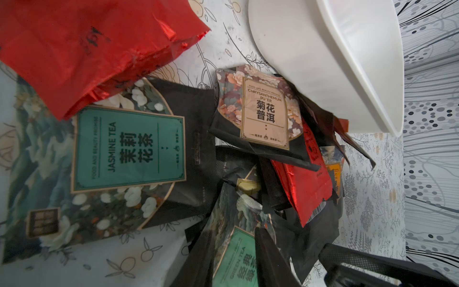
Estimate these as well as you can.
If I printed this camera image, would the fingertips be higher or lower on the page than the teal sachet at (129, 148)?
lower

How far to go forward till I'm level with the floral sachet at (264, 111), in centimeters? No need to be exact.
around 5 cm

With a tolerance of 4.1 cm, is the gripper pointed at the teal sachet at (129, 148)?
nope

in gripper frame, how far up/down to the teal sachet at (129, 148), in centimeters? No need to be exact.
up: 5 cm

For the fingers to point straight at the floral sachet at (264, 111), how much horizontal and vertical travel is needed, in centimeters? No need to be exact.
right: 2 cm, then up: 6 cm

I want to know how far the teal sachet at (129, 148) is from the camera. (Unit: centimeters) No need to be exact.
around 8 cm

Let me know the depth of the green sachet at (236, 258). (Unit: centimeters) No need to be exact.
around 11 cm

